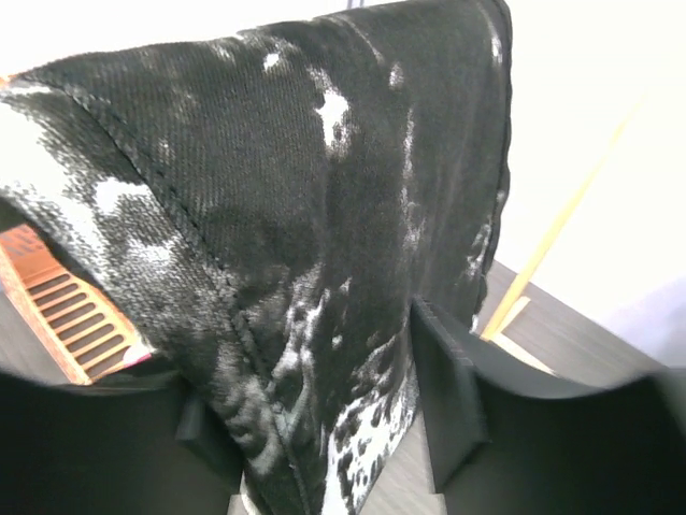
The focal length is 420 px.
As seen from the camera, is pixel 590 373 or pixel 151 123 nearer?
pixel 151 123

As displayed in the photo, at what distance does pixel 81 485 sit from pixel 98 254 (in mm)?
31

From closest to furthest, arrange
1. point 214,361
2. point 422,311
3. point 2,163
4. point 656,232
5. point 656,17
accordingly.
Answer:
point 2,163
point 214,361
point 422,311
point 656,17
point 656,232

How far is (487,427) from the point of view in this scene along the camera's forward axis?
7.1cm

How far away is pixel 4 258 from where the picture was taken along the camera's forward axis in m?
0.407

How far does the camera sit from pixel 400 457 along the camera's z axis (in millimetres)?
473

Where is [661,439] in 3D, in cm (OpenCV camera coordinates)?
(2.8, 1.6, 3.7)

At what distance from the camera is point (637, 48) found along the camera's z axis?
51.5 centimetres

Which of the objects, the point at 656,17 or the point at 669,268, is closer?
the point at 656,17

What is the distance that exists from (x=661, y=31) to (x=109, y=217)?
654mm

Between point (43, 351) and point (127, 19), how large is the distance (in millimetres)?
412

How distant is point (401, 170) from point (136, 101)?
80 mm

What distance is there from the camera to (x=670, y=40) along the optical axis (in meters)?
0.493

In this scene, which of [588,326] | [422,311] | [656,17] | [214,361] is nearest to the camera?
[214,361]

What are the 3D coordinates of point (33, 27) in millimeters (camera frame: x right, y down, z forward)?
(-328, -244, 444)

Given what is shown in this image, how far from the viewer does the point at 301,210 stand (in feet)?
0.307

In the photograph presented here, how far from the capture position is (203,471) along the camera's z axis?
8.6cm

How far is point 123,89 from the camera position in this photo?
0.205 ft

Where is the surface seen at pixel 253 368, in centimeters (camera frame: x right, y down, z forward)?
(-1.8, 2.3, 8.6)

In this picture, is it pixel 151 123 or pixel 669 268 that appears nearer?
pixel 151 123

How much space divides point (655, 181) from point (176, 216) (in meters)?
0.666

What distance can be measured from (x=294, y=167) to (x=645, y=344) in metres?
0.758

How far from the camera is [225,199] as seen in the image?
0.076m
